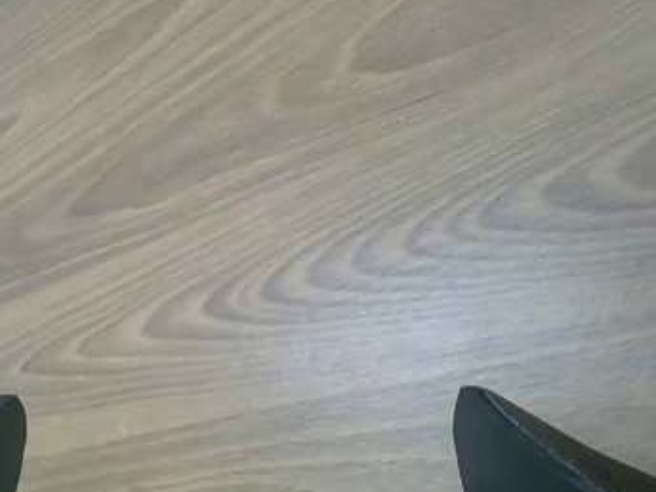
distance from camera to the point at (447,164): 9.7 inches
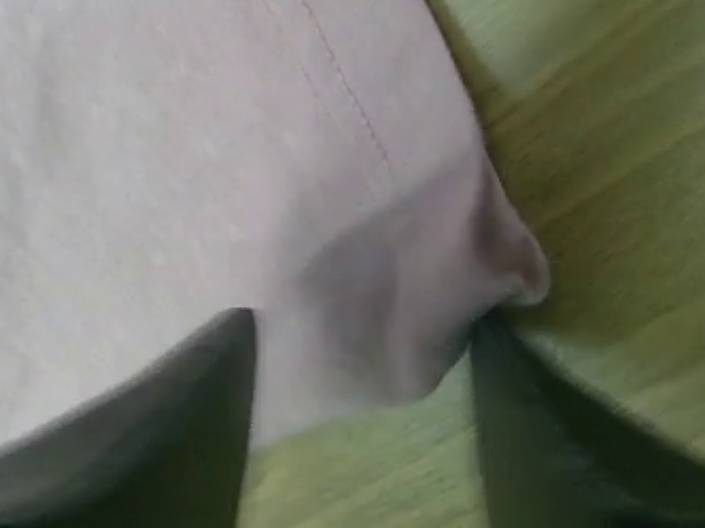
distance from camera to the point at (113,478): 3.1 inches
